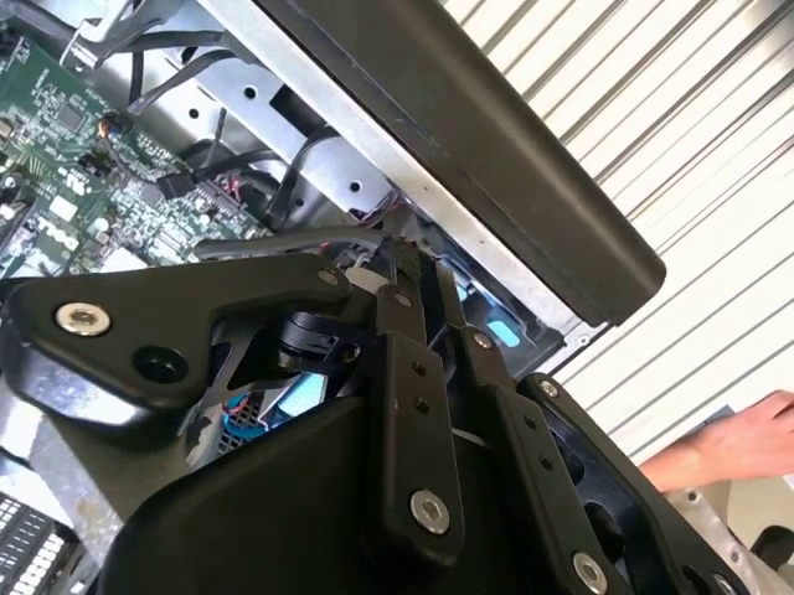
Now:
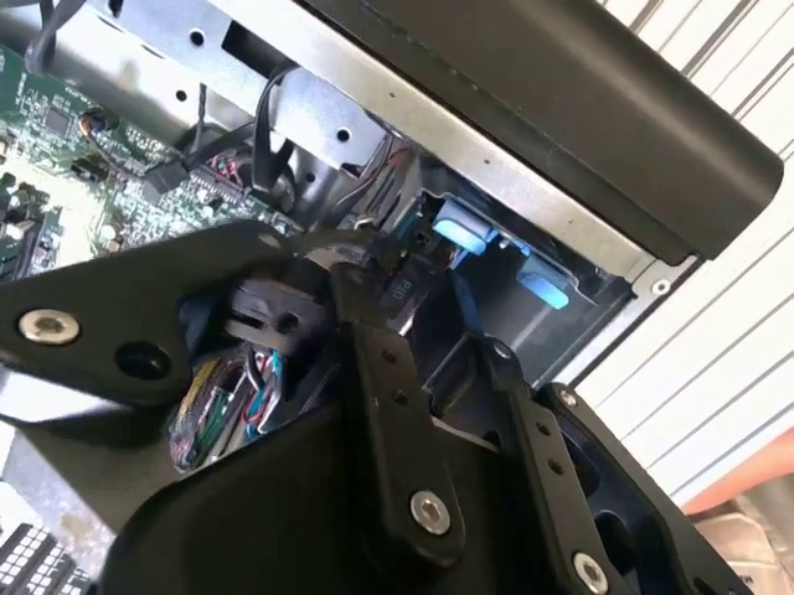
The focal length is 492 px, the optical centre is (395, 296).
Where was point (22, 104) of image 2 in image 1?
[38, 96]
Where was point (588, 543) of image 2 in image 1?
on the gripper
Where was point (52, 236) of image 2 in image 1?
[39, 219]
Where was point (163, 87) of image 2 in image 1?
[180, 104]
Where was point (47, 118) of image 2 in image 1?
[61, 112]
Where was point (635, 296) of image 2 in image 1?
[565, 345]
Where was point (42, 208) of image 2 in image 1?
[35, 192]
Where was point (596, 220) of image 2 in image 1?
[546, 290]
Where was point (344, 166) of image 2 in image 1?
[351, 211]
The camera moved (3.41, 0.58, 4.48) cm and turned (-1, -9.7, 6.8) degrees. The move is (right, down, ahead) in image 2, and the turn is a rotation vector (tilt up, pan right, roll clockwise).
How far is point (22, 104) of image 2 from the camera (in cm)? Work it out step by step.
Same point in image 1: (38, 96)
Lens distortion: small
With the camera's turn undone = (38, 96) rotated by (1, 9.7, -6.8) degrees = (132, 142)
Shift in x = 132 - 22 = 110 px
Pixels from centre = 132 - 395 = -263 px
Depth = (focal length * move right - pixels from centre * move ahead) / shift = (492 * 3.41 - (-263) * 4.48) / 110 = (1677.72 - (-1178.24)) / 110 = 2855.96 / 110 = 26.0 cm
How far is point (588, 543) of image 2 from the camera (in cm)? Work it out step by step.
Same point in image 1: it moves with the camera, so can't triangulate
Depth by eye ~ 7.0 cm
